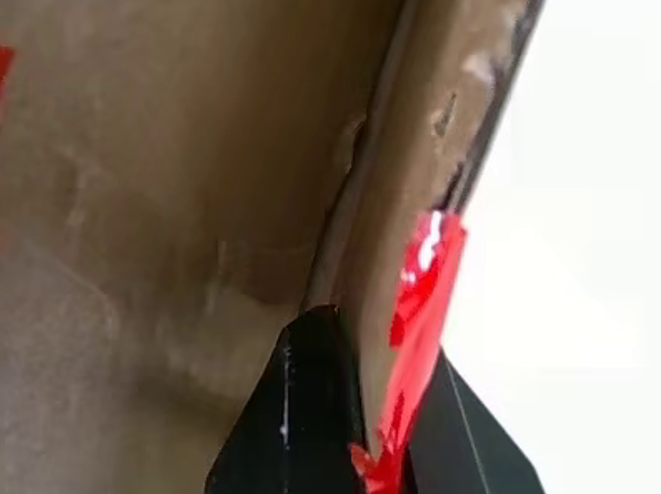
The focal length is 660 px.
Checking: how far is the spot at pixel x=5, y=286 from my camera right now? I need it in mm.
67 mm
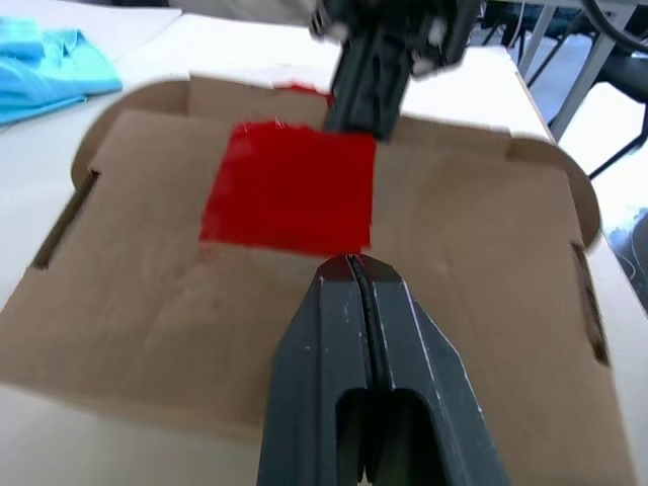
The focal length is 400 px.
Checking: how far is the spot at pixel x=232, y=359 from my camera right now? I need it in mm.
88 mm
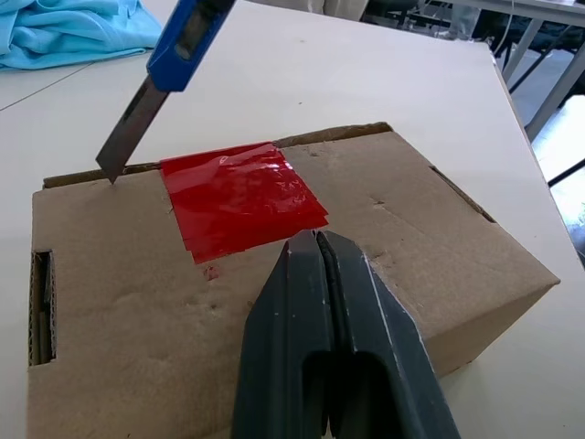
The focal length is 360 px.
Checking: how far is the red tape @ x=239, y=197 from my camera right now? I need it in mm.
124 mm
